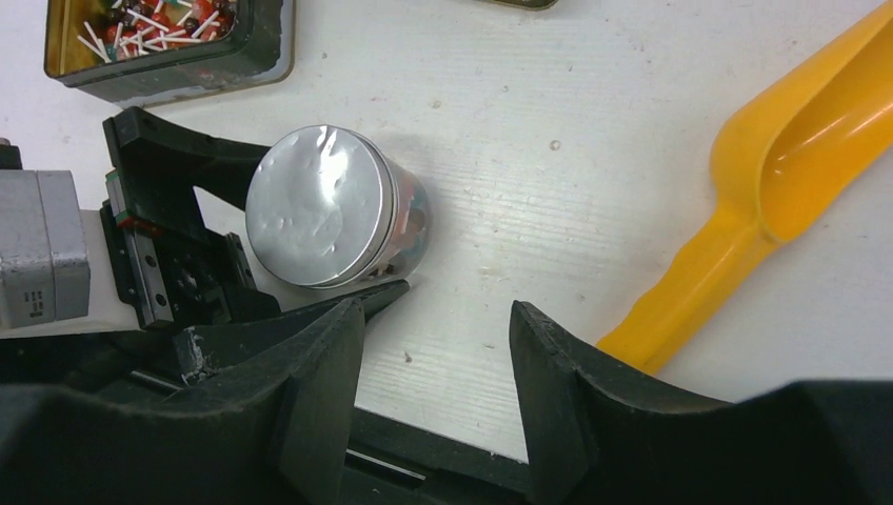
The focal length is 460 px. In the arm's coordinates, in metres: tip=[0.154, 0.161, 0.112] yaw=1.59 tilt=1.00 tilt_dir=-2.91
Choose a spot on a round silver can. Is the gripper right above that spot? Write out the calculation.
Round silver can: at (336, 205)
Spot straight below the gripper: (500, 301)
Error right in the image ≈ -0.067 m
Error up in the image ≈ 0.047 m
Image right, in the arm's axes = (cos(yaw), sin(yaw)) = (cos(1.59), sin(1.59)) = (-0.019, 1.000)
Image up, in the arm's axes = (-sin(yaw), cos(yaw)) = (-1.000, -0.019)
Move = error right * image right + error up * image up = -0.067 * (-0.019, 1.000) + 0.047 * (-1.000, -0.019) = (-0.046, -0.068) m
New position = tip + move = (0.154, 0.161) + (-0.046, -0.068) = (0.108, 0.093) m
Distance to move = sqrt((-0.046)^2 + (-0.068)^2) = 0.082 m
Lined up (within 0.02 m)? 0.082 >= 0.02, so no
